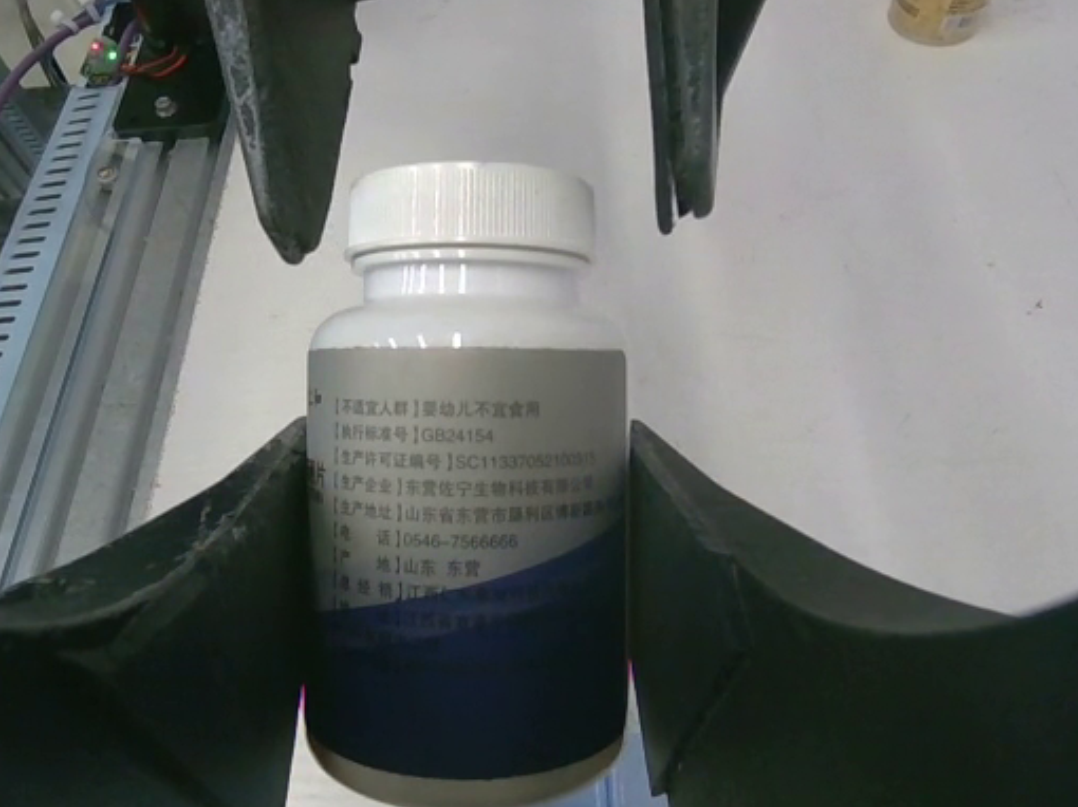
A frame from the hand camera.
Q: What gripper opening do I need for the blue strip near <497, 677>?
A) 2.1 in
B) 1.0 in
A: B
Q: Give me the range from the camera to the white cap near <506, 205>.
A) 4.4 in
B) 2.6 in
A: A
Q: Determine the length of the blue strip near <497, 677>.
A) 5.7 in
B) 1.0 in
C) 3.2 in
D) 1.8 in
A: D
Q: Between the blue strip near <497, 677> and the white cap near <506, 205>, how far is it?
A) 4.5 in
B) 0.7 in
C) 1.3 in
D) 2.4 in
A: D
